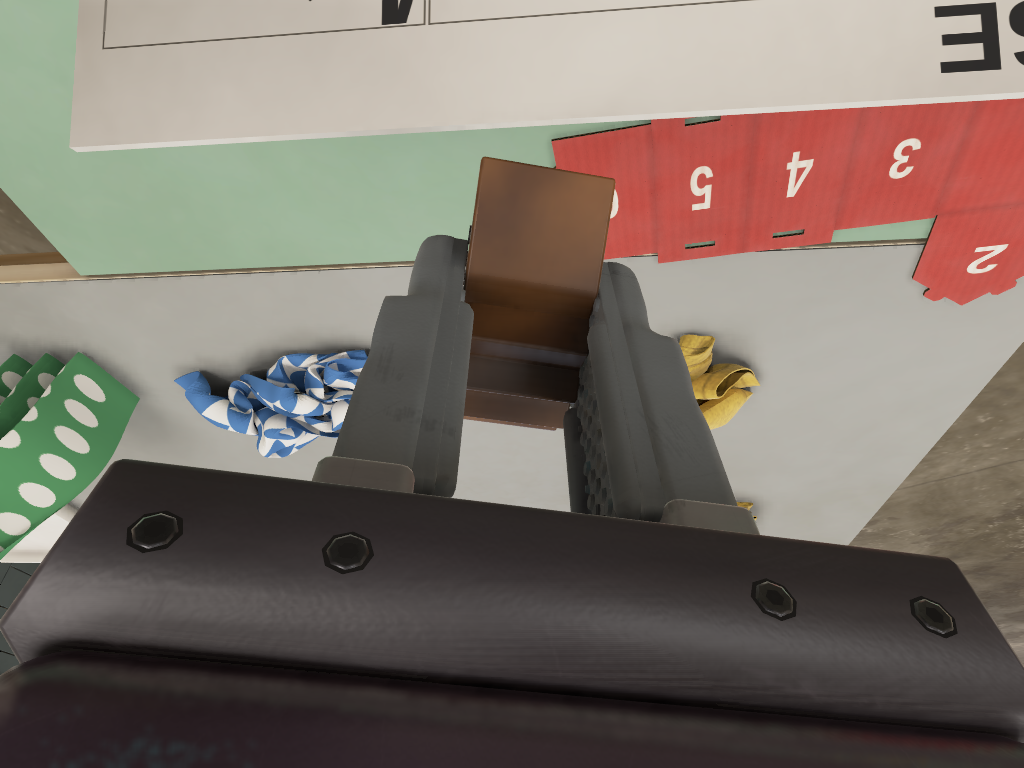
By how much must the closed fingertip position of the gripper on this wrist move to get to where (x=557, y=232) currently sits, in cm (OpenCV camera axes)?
(0.7, -1.1, -2.3)

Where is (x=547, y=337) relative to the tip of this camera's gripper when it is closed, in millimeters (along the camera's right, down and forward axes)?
(5, 10, -20)

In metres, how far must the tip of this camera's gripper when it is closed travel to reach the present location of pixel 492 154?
0.372

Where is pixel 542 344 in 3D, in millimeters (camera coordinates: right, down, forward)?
(6, -8, 132)

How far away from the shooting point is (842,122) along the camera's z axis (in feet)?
1.475

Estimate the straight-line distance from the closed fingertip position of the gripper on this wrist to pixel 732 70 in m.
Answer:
0.088

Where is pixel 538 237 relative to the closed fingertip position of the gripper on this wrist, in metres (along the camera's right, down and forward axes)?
(0.003, -0.010, -0.023)

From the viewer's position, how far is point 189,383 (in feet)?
2.516

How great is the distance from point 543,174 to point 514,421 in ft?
0.179

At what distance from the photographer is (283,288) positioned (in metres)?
0.625

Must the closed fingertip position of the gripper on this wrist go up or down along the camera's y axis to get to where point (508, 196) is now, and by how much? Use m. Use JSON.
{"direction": "up", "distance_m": 0.018}

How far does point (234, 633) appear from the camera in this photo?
53 mm

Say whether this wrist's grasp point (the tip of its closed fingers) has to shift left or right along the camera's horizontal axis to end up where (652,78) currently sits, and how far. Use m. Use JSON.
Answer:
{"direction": "right", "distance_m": 0.036}

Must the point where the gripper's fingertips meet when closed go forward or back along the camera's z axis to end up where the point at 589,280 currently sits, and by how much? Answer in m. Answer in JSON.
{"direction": "back", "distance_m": 0.021}

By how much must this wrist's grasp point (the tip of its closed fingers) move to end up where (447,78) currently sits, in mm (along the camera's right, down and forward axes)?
(-20, -66, 27)

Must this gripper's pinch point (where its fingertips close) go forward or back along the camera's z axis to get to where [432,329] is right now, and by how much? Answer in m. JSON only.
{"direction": "back", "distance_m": 0.042}

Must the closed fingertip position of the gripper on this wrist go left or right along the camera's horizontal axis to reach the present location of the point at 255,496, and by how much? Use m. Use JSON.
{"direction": "left", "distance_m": 0.028}

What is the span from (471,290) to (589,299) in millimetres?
25

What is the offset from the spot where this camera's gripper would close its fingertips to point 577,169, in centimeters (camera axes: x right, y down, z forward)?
(4.9, -14.7, 34.0)

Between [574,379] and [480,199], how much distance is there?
0.140 ft
